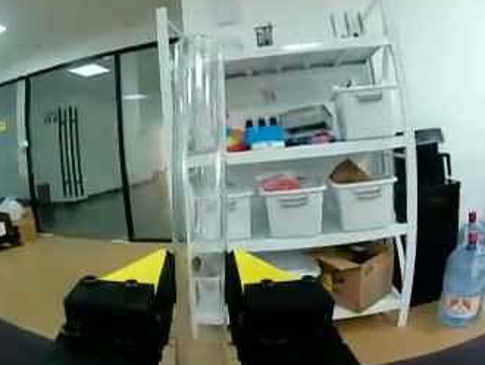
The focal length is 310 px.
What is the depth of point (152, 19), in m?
3.392
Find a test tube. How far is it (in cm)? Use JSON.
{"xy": [197, 156], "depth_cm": 9.4}
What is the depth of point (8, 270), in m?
2.360
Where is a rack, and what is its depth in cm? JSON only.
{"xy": [351, 53], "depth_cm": 146.6}
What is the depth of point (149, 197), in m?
3.442
